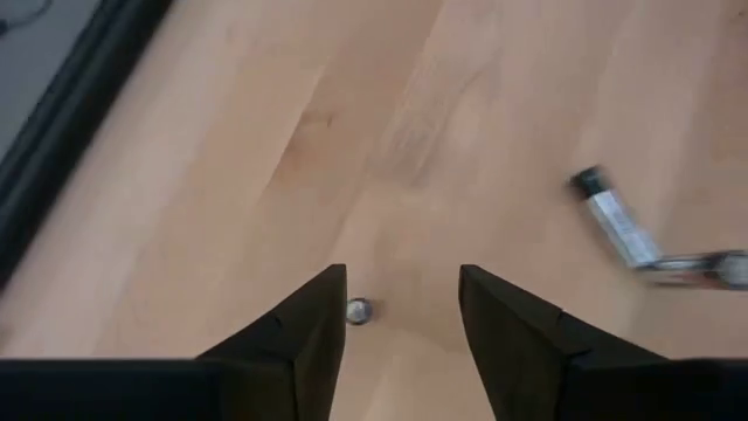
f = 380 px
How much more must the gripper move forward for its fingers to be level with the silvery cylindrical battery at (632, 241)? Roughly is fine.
6 centimetres along the approach axis.
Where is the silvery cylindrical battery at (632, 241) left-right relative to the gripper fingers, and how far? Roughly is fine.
Should be 10 centimetres to the right.
